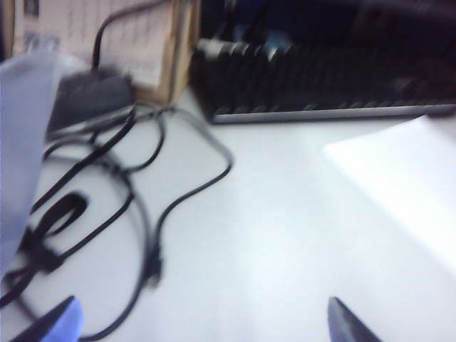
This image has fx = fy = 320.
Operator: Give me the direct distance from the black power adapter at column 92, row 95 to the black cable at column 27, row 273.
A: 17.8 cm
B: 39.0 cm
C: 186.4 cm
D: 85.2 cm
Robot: A
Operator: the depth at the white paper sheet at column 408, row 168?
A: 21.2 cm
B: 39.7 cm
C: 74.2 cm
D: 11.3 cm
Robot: B
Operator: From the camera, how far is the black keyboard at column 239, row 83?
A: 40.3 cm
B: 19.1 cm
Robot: A
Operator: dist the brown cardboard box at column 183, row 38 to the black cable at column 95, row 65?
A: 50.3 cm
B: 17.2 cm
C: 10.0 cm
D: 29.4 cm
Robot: C
